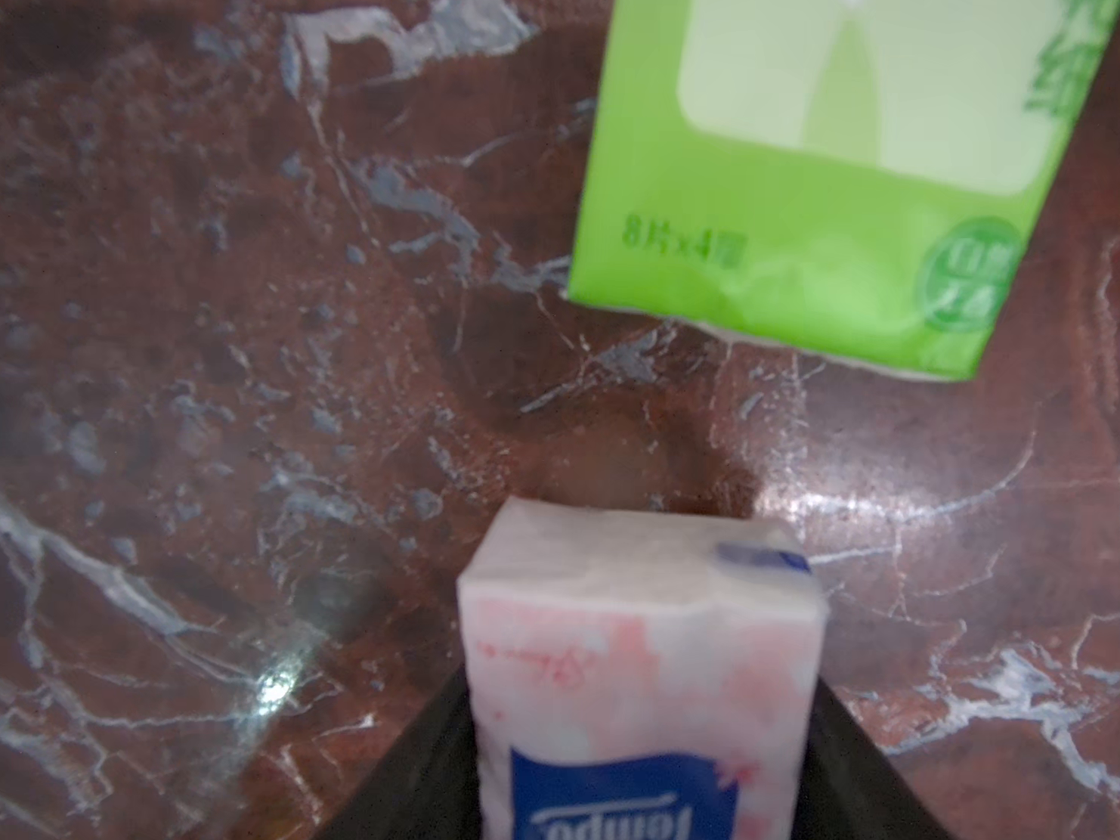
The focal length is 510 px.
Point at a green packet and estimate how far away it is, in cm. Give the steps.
Position in the image: (843, 97)
Edges: (601, 92), (1056, 167)
Span in pixels = √((1056 - 601)² + (167 - 92)²) = 461 px
Actual span ≈ 4.9 cm
Depth = focal length × actual span / span in pixels = 510 × 4.9 / 461 = 5.4 cm
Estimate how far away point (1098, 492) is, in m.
0.097
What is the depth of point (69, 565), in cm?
9.5
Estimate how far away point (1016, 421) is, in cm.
9.3
